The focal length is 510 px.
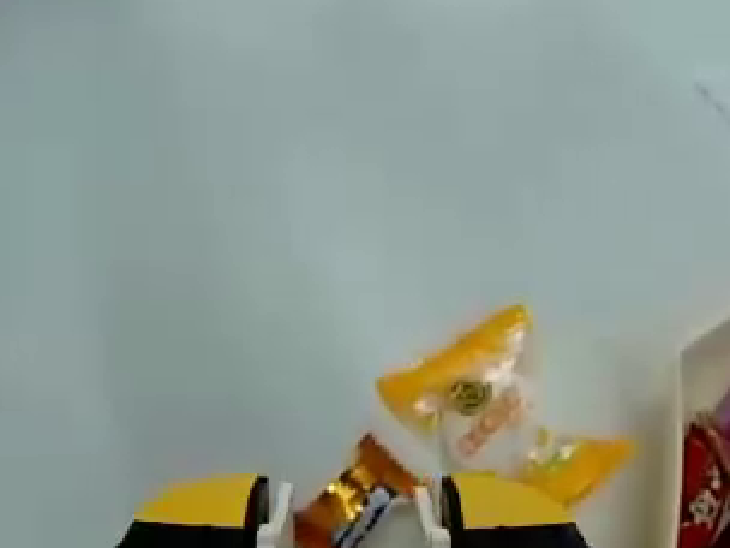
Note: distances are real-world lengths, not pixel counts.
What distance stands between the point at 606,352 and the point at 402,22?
0.20 metres

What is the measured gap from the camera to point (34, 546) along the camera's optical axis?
0.442 ft

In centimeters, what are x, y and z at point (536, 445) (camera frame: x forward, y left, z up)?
(13.7, -5.0, -5.1)

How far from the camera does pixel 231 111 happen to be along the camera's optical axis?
0.22 meters

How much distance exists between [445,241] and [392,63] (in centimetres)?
10.5

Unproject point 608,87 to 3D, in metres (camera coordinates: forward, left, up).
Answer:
(0.231, -0.128, 0.095)

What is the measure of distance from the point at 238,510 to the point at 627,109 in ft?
0.80

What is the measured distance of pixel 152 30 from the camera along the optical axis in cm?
25.9

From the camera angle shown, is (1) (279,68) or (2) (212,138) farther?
(1) (279,68)

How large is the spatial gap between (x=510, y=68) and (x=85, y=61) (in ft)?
0.79

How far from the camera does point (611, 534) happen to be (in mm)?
138

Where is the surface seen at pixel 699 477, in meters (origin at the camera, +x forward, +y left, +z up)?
(0.125, -0.104, -0.065)

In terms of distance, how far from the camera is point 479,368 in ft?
0.50

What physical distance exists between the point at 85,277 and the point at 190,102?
100 millimetres

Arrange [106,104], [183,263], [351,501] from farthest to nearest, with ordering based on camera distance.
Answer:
[106,104]
[183,263]
[351,501]

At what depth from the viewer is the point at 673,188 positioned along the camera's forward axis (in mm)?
201

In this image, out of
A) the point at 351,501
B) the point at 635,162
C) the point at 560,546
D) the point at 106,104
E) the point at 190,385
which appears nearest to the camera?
the point at 560,546

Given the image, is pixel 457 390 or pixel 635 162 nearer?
pixel 457 390

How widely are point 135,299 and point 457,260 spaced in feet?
0.40

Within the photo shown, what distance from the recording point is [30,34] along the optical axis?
270 mm

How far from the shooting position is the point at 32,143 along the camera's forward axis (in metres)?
0.22

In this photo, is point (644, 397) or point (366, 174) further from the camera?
point (366, 174)

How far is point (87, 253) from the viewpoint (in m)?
0.19
